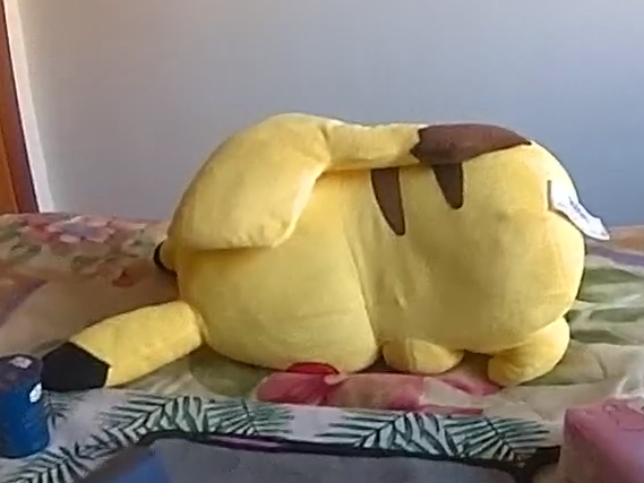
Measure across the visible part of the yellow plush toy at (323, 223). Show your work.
True size ~ 21.9 cm
Endpoints: (322, 117), (325, 363)
Apparent size = sqrt((325 - 322)**2 + (363 - 117)**2) = 246 px
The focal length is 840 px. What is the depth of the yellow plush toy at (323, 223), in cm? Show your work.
Depth = focal length * true size / apparent size = 840 * 21.9 / 246 = 74.8 cm
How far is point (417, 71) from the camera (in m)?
1.71
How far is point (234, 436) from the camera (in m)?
0.62
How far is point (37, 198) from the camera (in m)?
1.95
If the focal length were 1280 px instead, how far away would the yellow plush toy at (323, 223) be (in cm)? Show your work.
Depth = focal length * true size / apparent size = 1280 * 21.9 / 246 = 114.0 cm
